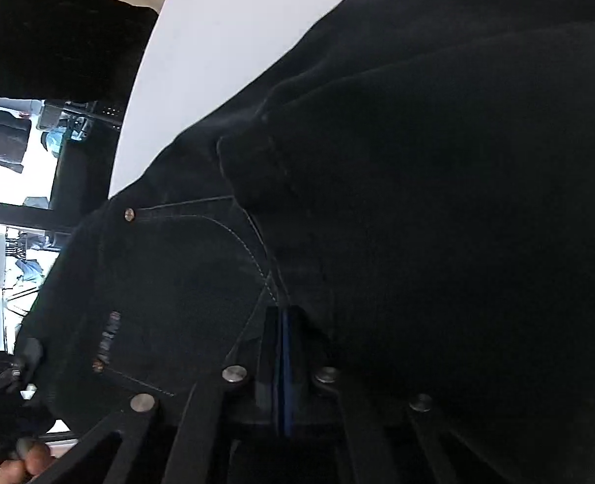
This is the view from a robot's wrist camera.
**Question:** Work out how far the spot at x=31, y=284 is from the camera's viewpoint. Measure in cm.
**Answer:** roughly 154.5 cm

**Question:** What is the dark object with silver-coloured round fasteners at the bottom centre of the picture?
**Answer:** It is the gripper on which the camera is mounted.

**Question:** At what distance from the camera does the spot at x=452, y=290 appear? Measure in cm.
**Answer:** roughly 11.1 cm

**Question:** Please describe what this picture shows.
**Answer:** The picture shows a black denim garment with pale stitching and copper-coloured rivets lying on a white surface, with a dark gripper in the foreground and a bright, cluttered area in the background at the left.

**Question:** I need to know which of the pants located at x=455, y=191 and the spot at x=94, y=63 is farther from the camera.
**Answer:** the spot at x=94, y=63

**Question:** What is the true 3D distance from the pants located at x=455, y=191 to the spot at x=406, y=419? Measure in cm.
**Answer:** roughly 9.1 cm

